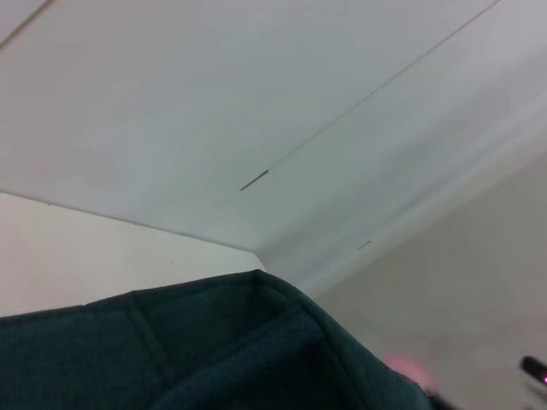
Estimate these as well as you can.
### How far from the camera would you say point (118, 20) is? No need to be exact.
Its depth is about 13 in.

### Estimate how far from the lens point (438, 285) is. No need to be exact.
It's roughly 56 in from the lens.

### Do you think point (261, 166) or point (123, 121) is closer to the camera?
That would be point (123, 121).

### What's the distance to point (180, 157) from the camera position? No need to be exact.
Looks like 20 in.

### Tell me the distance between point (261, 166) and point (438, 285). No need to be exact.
Roughly 39 in.

